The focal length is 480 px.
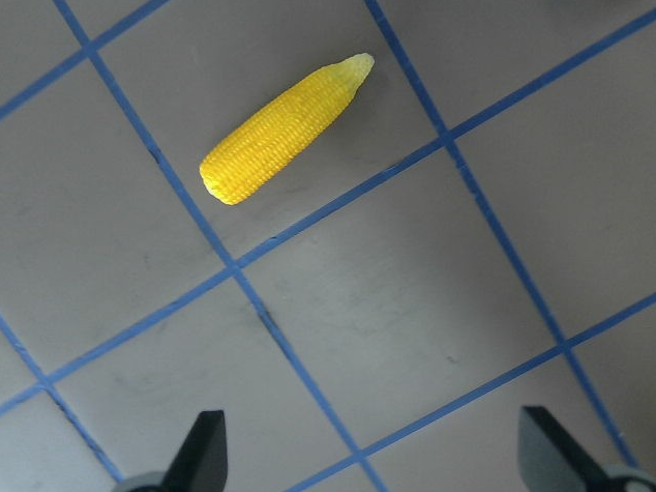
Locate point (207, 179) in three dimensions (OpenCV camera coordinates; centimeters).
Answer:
(-10.4, -5.7, 41.6)

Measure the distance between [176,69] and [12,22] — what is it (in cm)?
15.2

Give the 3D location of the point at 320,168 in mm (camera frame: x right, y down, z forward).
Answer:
(-7, -73, 451)

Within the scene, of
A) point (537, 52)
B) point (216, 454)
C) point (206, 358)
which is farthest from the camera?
point (206, 358)

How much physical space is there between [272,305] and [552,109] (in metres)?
0.322

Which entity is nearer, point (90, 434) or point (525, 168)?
point (525, 168)

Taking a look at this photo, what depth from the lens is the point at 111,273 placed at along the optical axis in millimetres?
472

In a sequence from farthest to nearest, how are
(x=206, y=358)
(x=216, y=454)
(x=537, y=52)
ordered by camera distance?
(x=206, y=358) > (x=537, y=52) > (x=216, y=454)

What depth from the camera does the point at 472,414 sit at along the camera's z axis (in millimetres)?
494

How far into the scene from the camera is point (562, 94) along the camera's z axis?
1.428 ft

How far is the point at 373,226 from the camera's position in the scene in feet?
1.509

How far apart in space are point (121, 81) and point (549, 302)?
459mm

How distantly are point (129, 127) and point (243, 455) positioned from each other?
349 mm

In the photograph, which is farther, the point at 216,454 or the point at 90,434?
the point at 90,434

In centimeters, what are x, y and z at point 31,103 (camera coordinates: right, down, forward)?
(-27.4, -13.2, 44.3)

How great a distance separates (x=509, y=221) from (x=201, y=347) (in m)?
0.329

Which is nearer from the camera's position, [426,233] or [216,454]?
[216,454]

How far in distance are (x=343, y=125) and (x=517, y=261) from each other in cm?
21.4

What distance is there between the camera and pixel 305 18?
428 millimetres

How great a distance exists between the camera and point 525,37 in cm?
42.7

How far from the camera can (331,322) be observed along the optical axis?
0.478m

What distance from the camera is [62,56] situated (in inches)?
17.14

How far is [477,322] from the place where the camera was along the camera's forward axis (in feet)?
1.562
